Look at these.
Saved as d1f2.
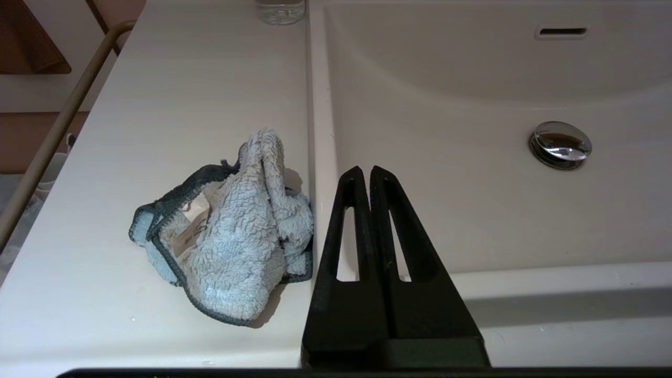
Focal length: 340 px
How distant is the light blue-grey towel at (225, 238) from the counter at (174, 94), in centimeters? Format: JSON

{"estimate_cm": 24.6}

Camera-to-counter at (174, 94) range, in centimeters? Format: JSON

{"estimate_cm": 37.0}

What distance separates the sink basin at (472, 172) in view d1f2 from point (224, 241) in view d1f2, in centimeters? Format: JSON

{"estimate_cm": 27.3}

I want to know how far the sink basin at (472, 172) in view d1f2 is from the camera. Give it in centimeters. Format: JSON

{"estimate_cm": 36.5}

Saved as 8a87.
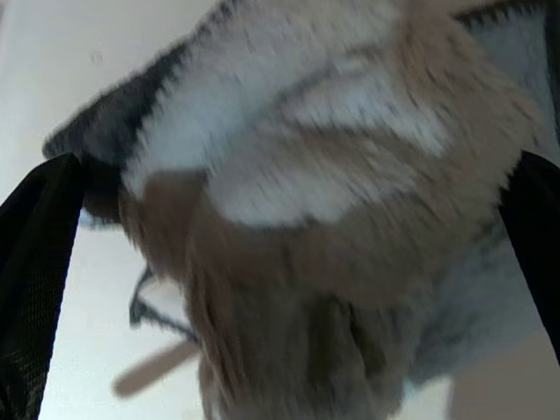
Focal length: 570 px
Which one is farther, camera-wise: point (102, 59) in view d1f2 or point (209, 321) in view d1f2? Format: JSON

{"estimate": "point (102, 59) in view d1f2"}

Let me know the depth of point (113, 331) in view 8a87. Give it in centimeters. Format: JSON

{"estimate_cm": 18.6}

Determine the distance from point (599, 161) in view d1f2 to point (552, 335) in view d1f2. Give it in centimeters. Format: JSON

{"estimate_cm": 24.5}

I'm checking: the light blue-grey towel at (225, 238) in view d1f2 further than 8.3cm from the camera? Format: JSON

{"estimate": true}

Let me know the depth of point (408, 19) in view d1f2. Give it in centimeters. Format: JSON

{"estimate_cm": 40.3}

